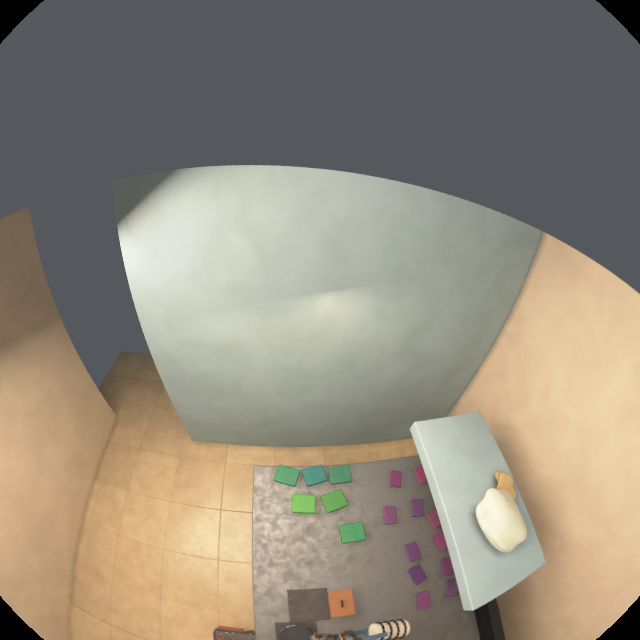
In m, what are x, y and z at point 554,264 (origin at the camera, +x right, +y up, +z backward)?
(1.605, 0.380, -1.190)

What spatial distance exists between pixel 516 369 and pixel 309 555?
6.332 feet

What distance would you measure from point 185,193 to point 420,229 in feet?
3.986

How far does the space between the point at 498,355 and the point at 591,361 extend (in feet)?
2.924

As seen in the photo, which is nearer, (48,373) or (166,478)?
(48,373)

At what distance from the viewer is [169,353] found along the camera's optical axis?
1.556m

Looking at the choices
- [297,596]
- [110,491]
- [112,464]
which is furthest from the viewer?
[112,464]

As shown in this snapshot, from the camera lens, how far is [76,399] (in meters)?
1.545

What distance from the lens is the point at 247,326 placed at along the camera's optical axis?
58.61 inches

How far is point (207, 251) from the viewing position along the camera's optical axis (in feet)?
3.924

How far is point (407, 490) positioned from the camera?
140.3 centimetres

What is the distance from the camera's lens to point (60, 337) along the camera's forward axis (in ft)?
4.580

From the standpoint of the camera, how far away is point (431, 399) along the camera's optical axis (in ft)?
7.066

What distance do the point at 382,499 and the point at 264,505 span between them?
2.492 feet

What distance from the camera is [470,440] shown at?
1.202 m

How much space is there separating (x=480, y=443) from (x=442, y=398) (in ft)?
3.345

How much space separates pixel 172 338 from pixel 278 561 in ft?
5.034

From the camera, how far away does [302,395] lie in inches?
75.00

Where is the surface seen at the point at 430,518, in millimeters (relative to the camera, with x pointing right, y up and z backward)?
(724, -1301, -1202)

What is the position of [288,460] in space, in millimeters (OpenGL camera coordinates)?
(-315, -1404, -2268)

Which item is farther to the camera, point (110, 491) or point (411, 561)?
point (110, 491)

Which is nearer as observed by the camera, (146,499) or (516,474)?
(516,474)

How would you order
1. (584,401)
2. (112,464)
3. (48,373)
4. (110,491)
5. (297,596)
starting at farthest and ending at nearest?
(112,464) > (110,491) > (48,373) > (584,401) > (297,596)
